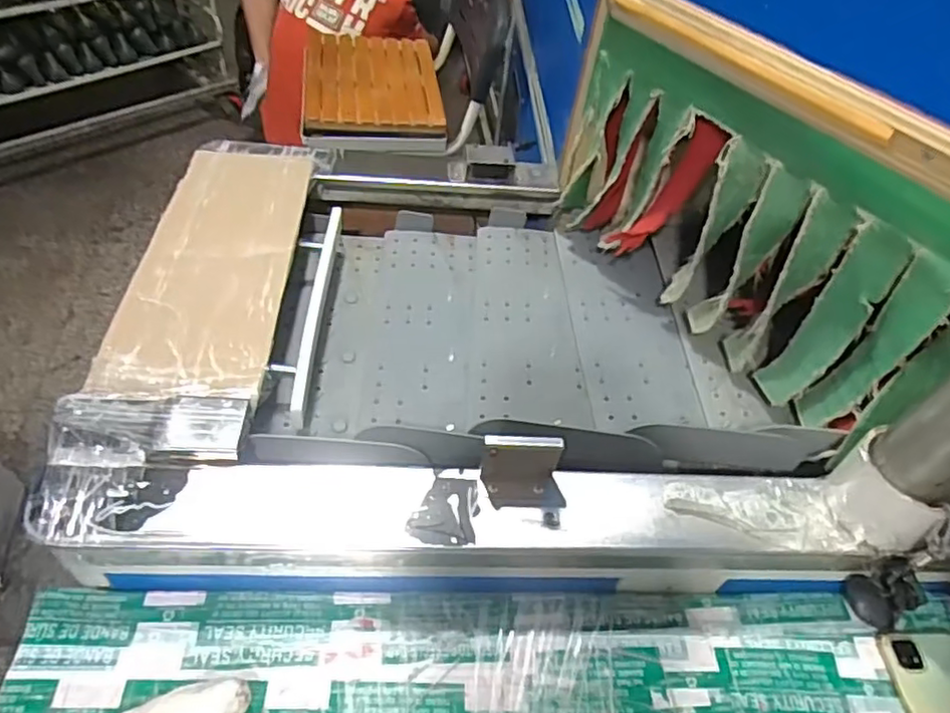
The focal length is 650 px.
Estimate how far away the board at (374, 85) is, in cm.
132.5
